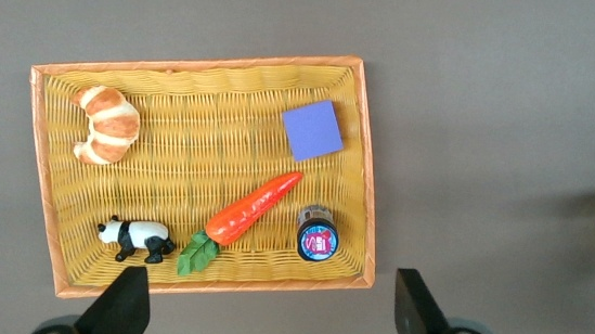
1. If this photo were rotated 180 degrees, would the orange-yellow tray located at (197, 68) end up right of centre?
yes
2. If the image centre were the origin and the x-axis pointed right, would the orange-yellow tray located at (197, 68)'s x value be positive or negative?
negative
